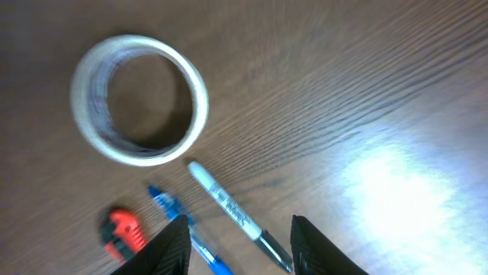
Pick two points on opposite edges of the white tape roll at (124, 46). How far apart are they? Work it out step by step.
Actual size ~ 9.1 cm
Edges: (101, 152), (174, 49)
Size in pixels = sqrt((174 - 101)**2 + (152 - 49)**2) = 126 px
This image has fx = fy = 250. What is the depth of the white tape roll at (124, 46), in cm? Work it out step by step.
Depth = focal length * actual size / size in pixels = 250 * 9.1 / 126 = 18.1 cm
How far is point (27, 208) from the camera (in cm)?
21.6
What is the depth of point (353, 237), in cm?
23.0
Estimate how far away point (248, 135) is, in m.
0.21
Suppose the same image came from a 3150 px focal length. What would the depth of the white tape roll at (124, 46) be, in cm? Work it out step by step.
Depth = focal length * actual size / size in pixels = 3150 * 9.1 / 126 = 227.5 cm
